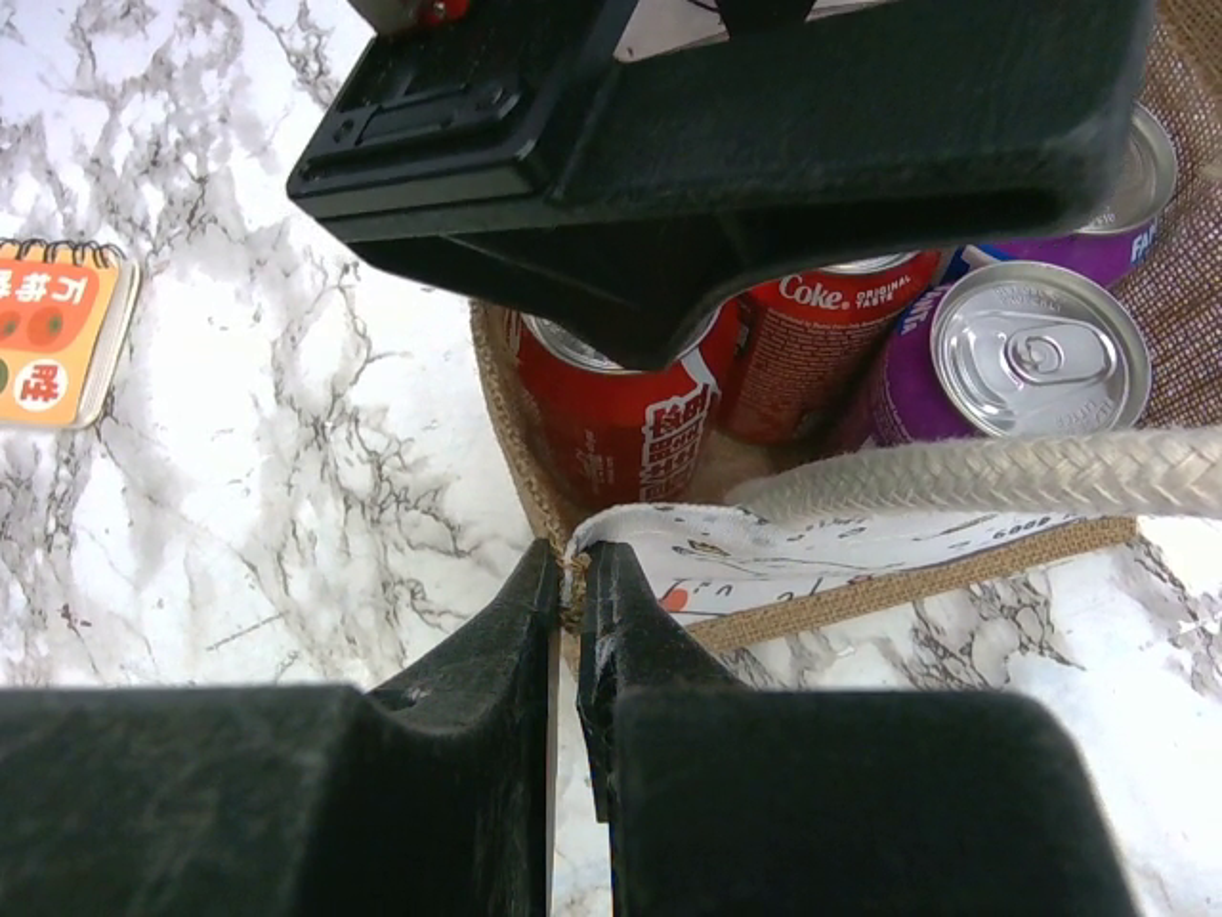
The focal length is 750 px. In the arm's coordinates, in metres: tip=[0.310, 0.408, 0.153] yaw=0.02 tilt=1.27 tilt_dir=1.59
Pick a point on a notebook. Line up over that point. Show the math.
Notebook: at (48, 335)
Where the gripper would land: (594, 652)
Error right in the picture: about -0.228 m
Error up in the picture: about 0.132 m
Picture right, in the arm's axes = (cos(yaw), sin(yaw)) = (cos(0.02), sin(0.02)) = (1.000, 0.020)
Picture up, in the arm's axes = (-sin(yaw), cos(yaw)) = (-0.020, 1.000)
Move = error right * picture right + error up * picture up = -0.228 * (1.000, 0.020) + 0.132 * (-0.020, 1.000) = (-0.231, 0.127) m
Target = tip + move = (0.310, 0.408) + (-0.231, 0.127) = (0.079, 0.535) m
Distance to move = sqrt((-0.231)^2 + 0.127^2) = 0.264 m
Lined up before the move (within 0.02 m)? 0.264 >= 0.02, so no
